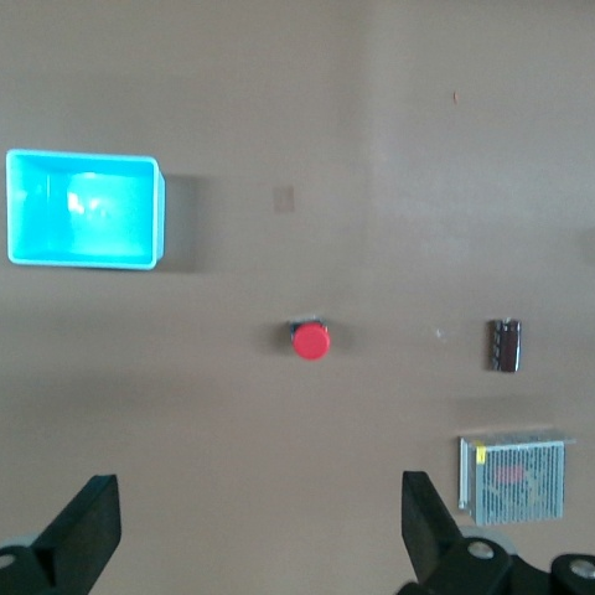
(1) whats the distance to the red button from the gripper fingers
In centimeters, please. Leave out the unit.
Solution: 33.3
